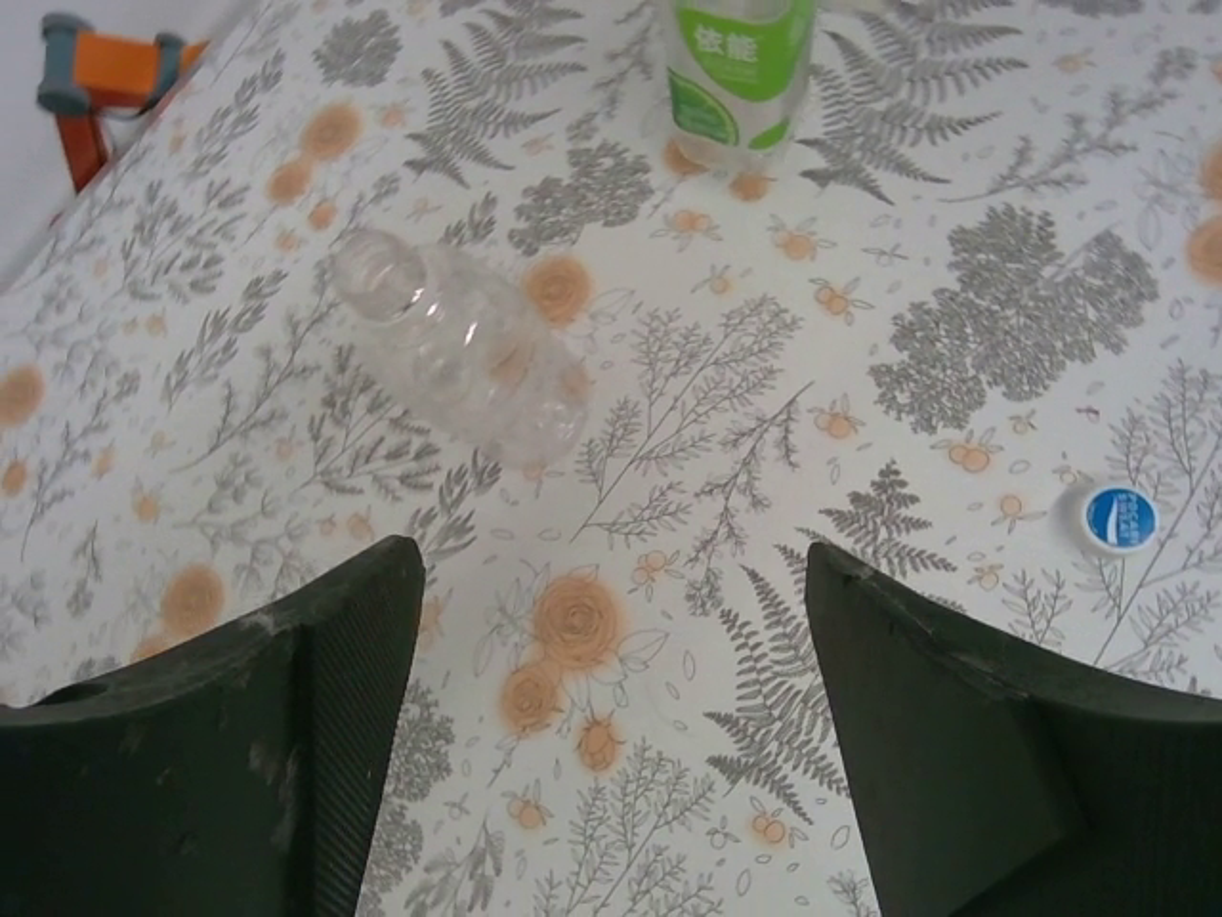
**Looking at the bottle near (455, 342), how wide is it in m? Round it. Just the number.**
0.06

**Roughly how far is the bottle near (455, 342) from the green label near (753, 58) in the actual scene in m? Round it. Just the number.**
0.17

**Please report the distance between the lens and the bottle near (455, 342). Give it in m. Round it. Just the number.**
0.26

